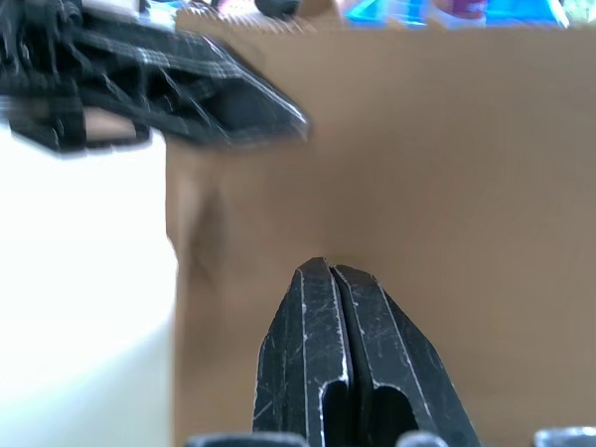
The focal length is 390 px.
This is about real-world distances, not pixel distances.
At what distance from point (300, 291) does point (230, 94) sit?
59 mm

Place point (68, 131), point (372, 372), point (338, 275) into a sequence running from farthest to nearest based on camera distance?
point (68, 131), point (338, 275), point (372, 372)

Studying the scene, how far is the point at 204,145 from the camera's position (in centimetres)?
11.0

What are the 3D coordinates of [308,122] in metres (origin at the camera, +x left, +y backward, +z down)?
(-0.003, -0.101, -0.026)

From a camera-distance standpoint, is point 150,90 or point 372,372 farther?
point 150,90

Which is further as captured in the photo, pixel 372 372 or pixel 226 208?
pixel 226 208

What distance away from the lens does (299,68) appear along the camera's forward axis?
3.85 inches

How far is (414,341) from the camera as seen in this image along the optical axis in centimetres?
6.5

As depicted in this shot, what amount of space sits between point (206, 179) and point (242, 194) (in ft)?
0.038

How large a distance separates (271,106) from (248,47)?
1.7 centimetres

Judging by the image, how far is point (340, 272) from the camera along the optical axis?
0.087 meters

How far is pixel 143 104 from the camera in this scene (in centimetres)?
10.9

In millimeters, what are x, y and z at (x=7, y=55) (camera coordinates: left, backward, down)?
(80, -107, -47)

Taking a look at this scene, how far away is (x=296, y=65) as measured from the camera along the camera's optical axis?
0.321ft

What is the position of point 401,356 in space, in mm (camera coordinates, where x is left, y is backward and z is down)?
(-16, -62, 21)

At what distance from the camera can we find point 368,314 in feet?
0.227

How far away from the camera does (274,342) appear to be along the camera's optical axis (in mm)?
67

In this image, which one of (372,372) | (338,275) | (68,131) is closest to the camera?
(372,372)

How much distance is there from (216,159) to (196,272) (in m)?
0.034

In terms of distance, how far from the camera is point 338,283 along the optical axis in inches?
3.23

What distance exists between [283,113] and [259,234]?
0.111 ft

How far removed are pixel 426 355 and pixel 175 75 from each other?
9.1cm
